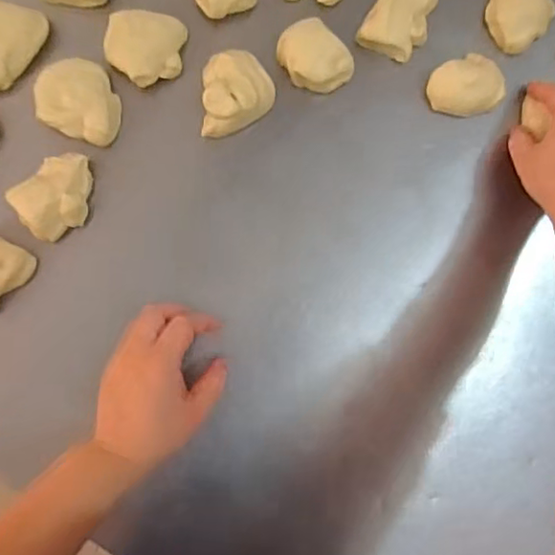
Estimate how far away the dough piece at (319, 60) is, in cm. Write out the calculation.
Edge pixels: (291, 25), (336, 90)
Actual span: about 7.0 cm
Span in the image = sqrt((336 - 291)^2 + (90 - 25)^2) = 79 px
Focal length: about 590 px
Depth = focal length * actual span / span in the image = 590 * 7.0 / 79 = 52.3 cm
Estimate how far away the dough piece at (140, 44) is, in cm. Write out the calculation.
Edge pixels: (103, 40), (187, 40)
Actual span: about 7.3 cm
Span in the image = 187 - 103 = 84 px
Depth = focal length * actual span / span in the image = 590 * 7.3 / 84 = 51.3 cm
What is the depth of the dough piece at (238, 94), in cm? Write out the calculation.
Edge pixels: (229, 50), (229, 136)
Actual span: about 7.7 cm
Span in the image = 136 - 50 = 86 px
Depth = focal length * actual span / span in the image = 590 * 7.7 / 86 = 52.8 cm
